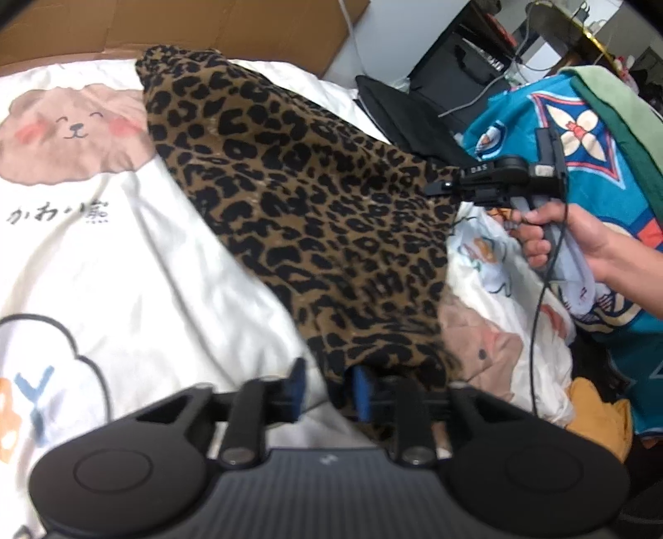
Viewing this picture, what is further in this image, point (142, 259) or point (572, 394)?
point (572, 394)

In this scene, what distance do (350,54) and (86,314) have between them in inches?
27.11

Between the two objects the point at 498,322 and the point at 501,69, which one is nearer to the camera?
the point at 498,322

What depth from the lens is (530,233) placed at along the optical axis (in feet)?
1.111

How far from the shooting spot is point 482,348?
0.971 ft

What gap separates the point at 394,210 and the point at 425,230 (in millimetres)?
45

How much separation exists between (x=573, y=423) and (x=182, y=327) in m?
0.529

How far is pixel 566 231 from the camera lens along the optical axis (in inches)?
11.88

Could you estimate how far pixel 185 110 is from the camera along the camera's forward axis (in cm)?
23.6

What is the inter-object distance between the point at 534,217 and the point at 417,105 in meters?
0.387

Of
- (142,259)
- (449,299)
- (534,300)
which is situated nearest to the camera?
(142,259)

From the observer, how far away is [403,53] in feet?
1.803

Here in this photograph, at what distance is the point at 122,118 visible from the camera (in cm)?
22.9

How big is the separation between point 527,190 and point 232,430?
42.1cm

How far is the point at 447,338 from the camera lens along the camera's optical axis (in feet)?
0.944

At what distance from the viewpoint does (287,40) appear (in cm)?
46.6

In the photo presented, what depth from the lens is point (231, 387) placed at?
177 mm

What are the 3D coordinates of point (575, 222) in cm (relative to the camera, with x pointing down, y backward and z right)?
(-8.7, -28.5, 30.6)

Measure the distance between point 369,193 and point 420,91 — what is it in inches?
29.44

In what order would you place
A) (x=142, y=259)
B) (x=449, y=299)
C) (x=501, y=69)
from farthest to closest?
(x=501, y=69) > (x=449, y=299) > (x=142, y=259)

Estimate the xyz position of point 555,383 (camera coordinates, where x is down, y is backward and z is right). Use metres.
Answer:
(0.131, -0.341, 0.325)

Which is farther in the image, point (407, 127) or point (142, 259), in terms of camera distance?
point (407, 127)

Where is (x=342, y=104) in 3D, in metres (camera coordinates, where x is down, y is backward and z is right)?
(-0.333, -0.474, 0.023)
